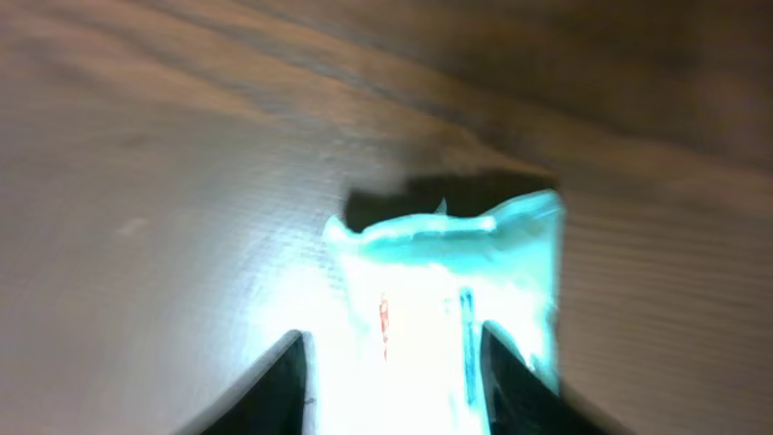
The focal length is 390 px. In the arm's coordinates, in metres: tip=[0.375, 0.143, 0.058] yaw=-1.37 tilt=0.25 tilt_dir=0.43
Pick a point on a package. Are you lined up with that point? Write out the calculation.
Package: pixel (447, 272)
Spot straight below the gripper: (390, 290)
Offset right in the image ≈ 0.019 m
Offset up in the image ≈ 0.009 m
Image right, in the arm's axes = (cos(yaw), sin(yaw)) = (cos(-1.37), sin(-1.37)) = (0.199, -0.980)
Image up, in the arm's axes = (-sin(yaw), cos(yaw)) = (0.980, 0.199)
Move = offset right · image right + offset up · image up = 0.019 · (0.199, -0.980) + 0.009 · (0.980, 0.199) = (0.013, -0.017) m
Goal = tip + move = (0.375, 0.143) + (0.013, -0.017) = (0.388, 0.126) m
Length of the move = √(0.013² + (-0.017)²) = 0.021 m
Lined up (within 0.02 m)? 0.021 ≥ 0.02, so no
